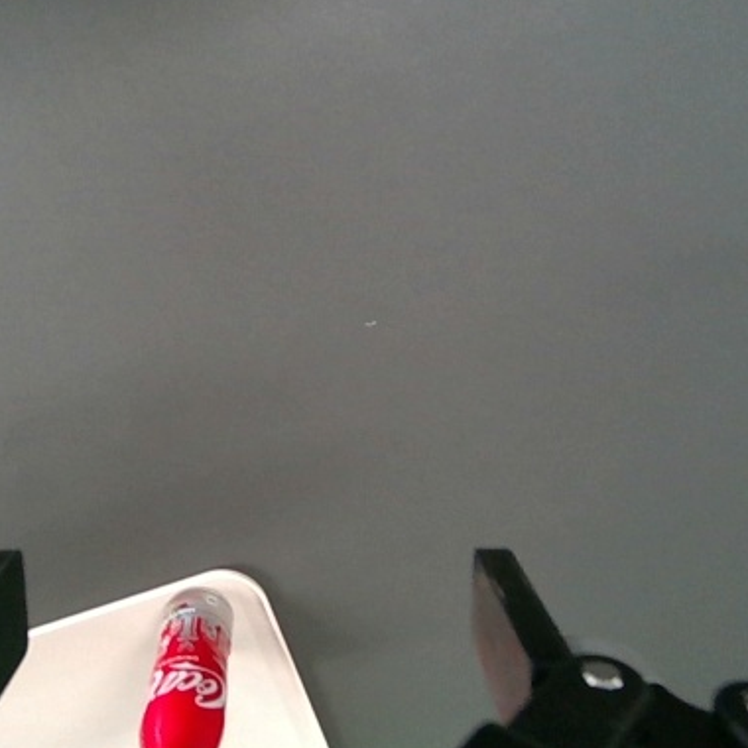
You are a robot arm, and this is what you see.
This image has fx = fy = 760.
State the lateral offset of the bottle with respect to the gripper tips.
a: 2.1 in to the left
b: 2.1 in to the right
a
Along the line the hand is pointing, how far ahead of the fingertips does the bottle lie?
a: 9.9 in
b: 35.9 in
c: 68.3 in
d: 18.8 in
a
